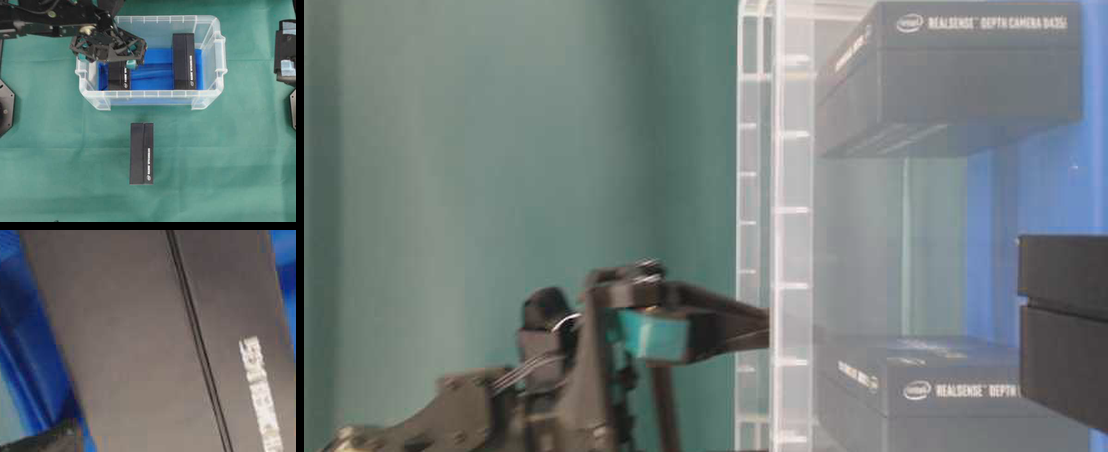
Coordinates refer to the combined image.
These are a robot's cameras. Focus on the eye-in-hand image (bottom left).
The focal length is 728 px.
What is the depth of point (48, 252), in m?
0.155
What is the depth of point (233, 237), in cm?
15.7
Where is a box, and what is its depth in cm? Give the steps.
Pixel: (186, 372)
Opposite edges: (78, 390), (289, 336)
Size in the image = sqrt((289 - 78)^2 + (390 - 336)^2) = 218 px
Physical size: about 5.1 cm
Depth = focal length * physical size / size in the image = 728 * 5.1 / 218 = 17.0 cm
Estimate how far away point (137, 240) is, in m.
0.155
